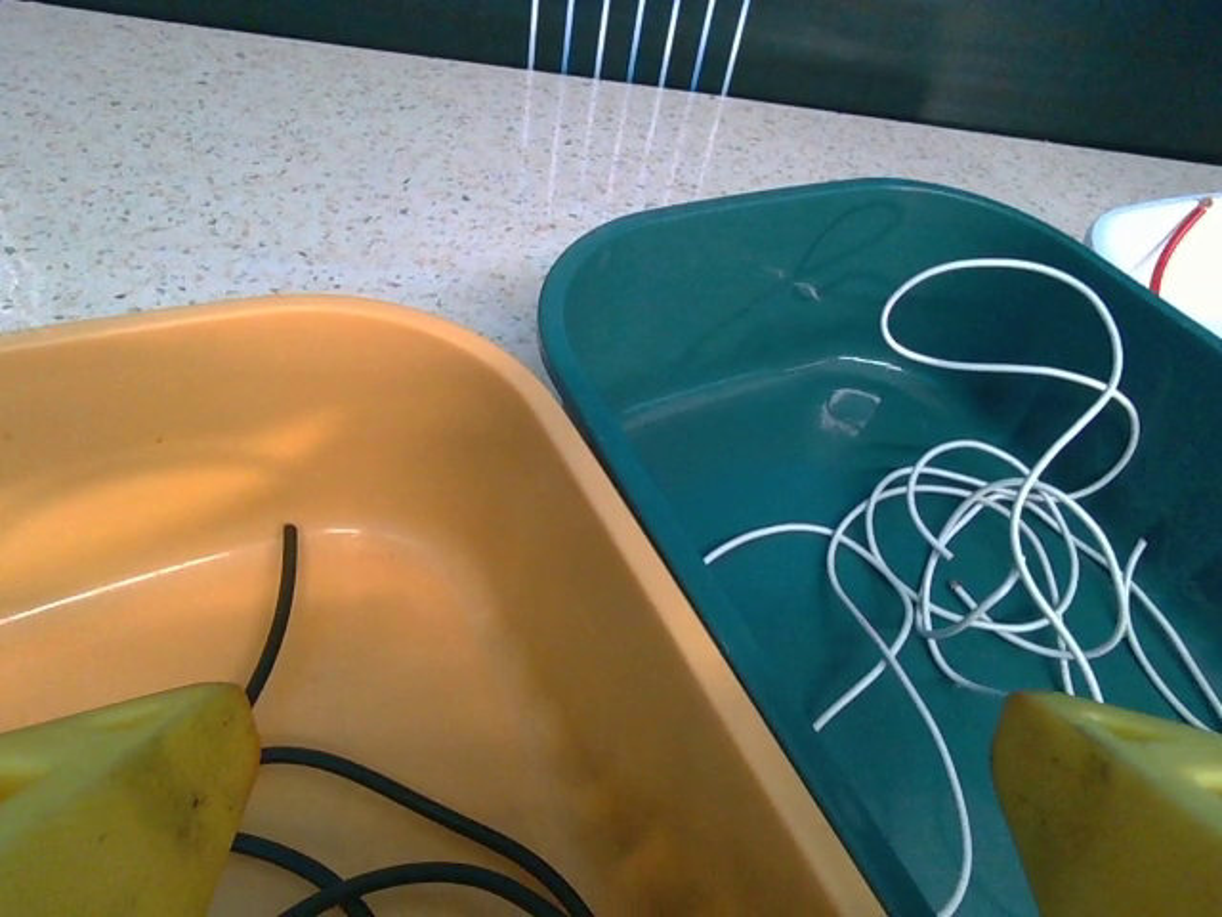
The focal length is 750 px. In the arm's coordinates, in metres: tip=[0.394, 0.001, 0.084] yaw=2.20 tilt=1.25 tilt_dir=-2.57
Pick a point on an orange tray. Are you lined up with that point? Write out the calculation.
Orange tray: at (231, 383)
Where the gripper would land if lowered vertically: (563, 876)
Offset right in the image ~ -0.077 m
Offset up in the image ~ 0.074 m
Image right, in the arm's axes = (cos(yaw), sin(yaw)) = (cos(2.20), sin(2.20)) = (-0.589, 0.808)
Image up, in the arm's axes = (-sin(yaw), cos(yaw)) = (-0.808, -0.589)
Move = offset right * image right + offset up * image up = -0.077 * (-0.589, 0.808) + 0.074 * (-0.808, -0.589) = (-0.014, -0.106) m
Target = tip + move = (0.394, 0.001) + (-0.014, -0.106) = (0.380, -0.105) m
Length of the move = sqrt((-0.014)**2 + (-0.106)**2) = 0.107 m
Lined up (within 0.02 m)? 0.107 >= 0.02, so no
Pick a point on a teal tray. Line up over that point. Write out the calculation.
Teal tray: at (650, 308)
Where the gripper would land if lowered vertically: (563, 876)
Offset right in the image ~ 0.011 m
Offset up in the image ~ 0.131 m
Image right, in the arm's axes = (cos(yaw), sin(yaw)) = (cos(2.20), sin(2.20)) = (-0.589, 0.808)
Image up, in the arm's axes = (-sin(yaw), cos(yaw)) = (-0.808, -0.589)
Move = offset right * image right + offset up * image up = 0.011 * (-0.589, 0.808) + 0.131 * (-0.808, -0.589) = (-0.112, -0.068) m
Target = tip + move = (0.394, 0.001) + (-0.112, -0.068) = (0.282, -0.067) m
Length of the move = sqrt((-0.112)**2 + (-0.068)**2) = 0.131 m
Lined up already (within 0.02 m)? 0.131 >= 0.02, so no
